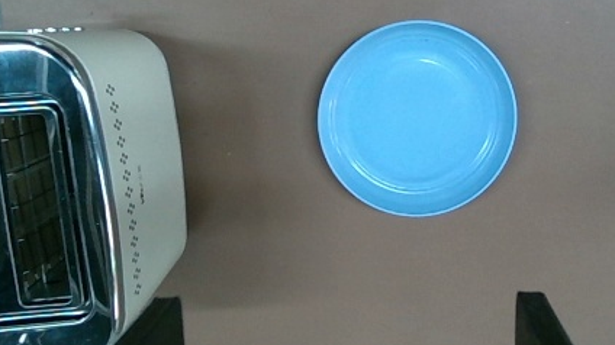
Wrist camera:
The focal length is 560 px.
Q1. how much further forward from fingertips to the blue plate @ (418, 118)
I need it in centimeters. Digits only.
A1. 41.4

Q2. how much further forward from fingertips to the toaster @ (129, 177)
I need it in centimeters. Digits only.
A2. 26.3

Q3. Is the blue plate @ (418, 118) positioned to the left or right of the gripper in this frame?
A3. right

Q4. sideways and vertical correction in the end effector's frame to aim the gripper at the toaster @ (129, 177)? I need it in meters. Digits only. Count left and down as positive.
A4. [+0.189, +0.024]

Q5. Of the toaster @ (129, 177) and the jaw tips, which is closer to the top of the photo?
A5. the toaster @ (129, 177)

